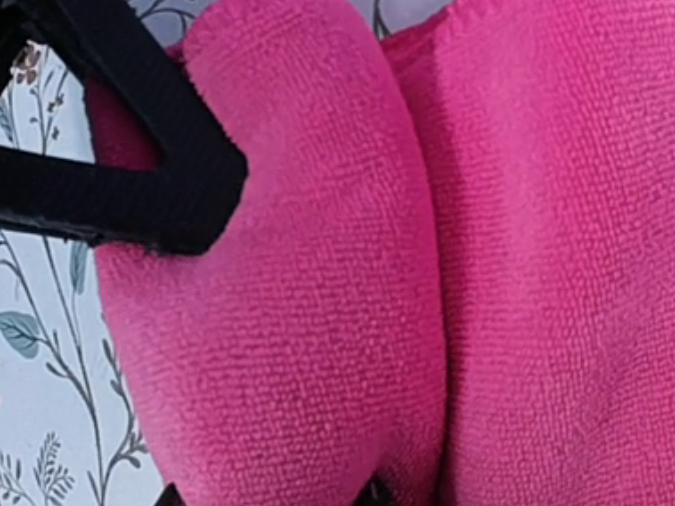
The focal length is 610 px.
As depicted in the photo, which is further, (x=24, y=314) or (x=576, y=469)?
(x=24, y=314)

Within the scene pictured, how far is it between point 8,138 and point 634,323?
0.653 feet

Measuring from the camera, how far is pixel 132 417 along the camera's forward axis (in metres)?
0.15

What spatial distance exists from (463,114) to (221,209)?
0.04 meters

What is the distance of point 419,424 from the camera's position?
0.309 feet

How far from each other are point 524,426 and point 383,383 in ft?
0.08

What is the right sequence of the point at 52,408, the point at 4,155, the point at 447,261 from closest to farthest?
1. the point at 4,155
2. the point at 447,261
3. the point at 52,408

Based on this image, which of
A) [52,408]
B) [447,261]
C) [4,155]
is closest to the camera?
[4,155]

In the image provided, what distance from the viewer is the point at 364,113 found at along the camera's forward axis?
0.312ft

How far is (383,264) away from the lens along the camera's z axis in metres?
0.09

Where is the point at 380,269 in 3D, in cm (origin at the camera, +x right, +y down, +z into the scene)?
(0.6, 0.3, 9.1)

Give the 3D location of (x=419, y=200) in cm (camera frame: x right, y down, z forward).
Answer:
(1.3, -0.8, 9.8)

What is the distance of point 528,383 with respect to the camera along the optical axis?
93 millimetres

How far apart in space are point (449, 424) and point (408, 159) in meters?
0.05

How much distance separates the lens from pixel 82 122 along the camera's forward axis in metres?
0.17

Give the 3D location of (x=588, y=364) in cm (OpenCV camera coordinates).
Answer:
(3.9, 1.8, 8.9)

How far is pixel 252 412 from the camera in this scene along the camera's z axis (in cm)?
8.2

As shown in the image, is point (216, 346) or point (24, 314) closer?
point (216, 346)

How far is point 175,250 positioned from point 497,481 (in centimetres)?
6.5

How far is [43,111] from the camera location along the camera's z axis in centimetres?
18.0

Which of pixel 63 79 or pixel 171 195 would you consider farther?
pixel 63 79

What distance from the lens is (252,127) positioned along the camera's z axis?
97 millimetres
